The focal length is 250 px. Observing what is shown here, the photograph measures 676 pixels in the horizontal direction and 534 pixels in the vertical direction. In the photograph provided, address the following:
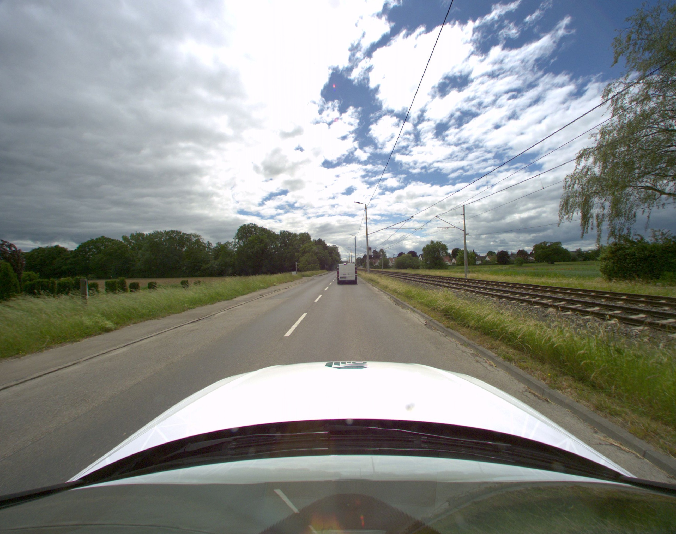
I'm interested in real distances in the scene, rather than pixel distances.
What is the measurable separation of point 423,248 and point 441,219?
151 ft

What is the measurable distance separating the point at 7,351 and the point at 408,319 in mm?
9074

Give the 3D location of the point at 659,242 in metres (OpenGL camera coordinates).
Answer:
(20.75, 1.51, -16.58)

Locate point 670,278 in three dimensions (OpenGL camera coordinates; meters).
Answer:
(20.03, -0.76, -15.47)

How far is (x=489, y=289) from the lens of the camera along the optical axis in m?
15.4

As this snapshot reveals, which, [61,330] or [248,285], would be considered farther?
[248,285]

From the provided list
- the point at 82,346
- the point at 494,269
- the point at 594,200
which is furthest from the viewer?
the point at 494,269

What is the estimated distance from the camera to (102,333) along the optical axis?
6.87m

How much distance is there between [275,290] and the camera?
19.6 meters

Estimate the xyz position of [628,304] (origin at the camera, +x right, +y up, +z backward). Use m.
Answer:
(10.12, -1.35, -8.95)

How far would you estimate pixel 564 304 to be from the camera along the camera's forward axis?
9.89m

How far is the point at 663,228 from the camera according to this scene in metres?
16.3

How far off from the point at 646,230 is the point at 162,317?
25.6 m

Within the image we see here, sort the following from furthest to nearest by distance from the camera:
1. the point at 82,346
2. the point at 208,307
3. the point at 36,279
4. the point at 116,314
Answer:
the point at 36,279
the point at 208,307
the point at 116,314
the point at 82,346

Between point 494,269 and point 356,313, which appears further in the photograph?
point 494,269

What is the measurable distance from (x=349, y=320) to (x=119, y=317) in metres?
7.27

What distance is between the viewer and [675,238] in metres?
16.0

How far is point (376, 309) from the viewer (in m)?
9.31

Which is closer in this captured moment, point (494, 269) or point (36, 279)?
point (36, 279)

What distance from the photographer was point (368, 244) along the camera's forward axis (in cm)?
2968

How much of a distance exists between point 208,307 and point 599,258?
2767 centimetres

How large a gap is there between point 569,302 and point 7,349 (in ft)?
53.9

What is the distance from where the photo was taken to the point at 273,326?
7.06 metres
